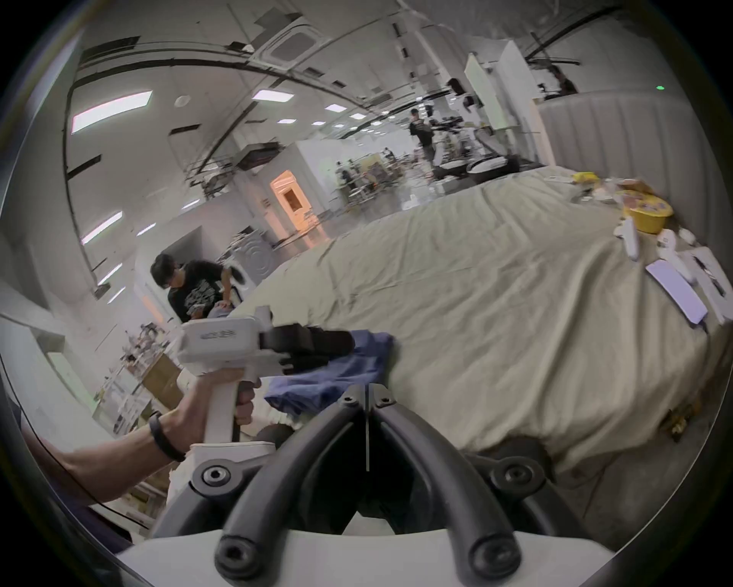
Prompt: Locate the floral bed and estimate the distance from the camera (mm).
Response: Not in frame.

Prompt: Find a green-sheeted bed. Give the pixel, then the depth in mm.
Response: (495, 297), 348 millimeters

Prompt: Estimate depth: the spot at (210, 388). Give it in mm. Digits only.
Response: 184

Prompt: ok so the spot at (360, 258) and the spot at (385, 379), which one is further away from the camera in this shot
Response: spot at (360, 258)

